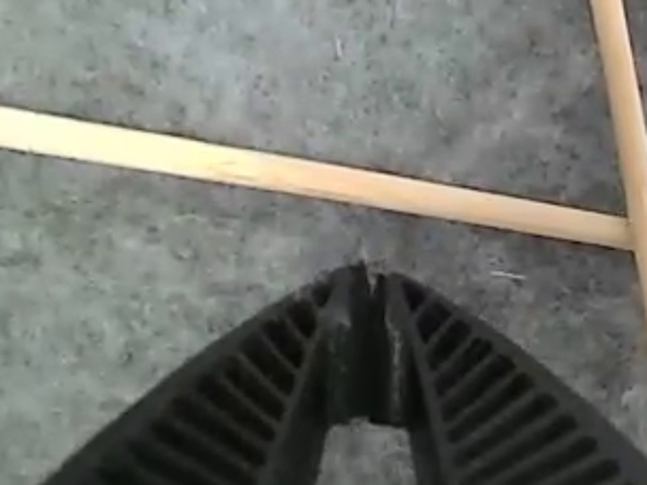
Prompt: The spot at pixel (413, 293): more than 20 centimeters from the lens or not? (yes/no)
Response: no

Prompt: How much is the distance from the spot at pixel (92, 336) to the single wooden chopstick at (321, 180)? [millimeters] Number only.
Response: 41

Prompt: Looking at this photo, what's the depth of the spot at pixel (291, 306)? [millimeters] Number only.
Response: 125

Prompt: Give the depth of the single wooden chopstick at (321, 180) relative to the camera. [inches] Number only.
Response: 6.1

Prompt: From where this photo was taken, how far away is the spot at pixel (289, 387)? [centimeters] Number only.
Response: 11.4

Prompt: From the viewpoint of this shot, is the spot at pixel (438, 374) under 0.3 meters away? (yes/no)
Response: yes

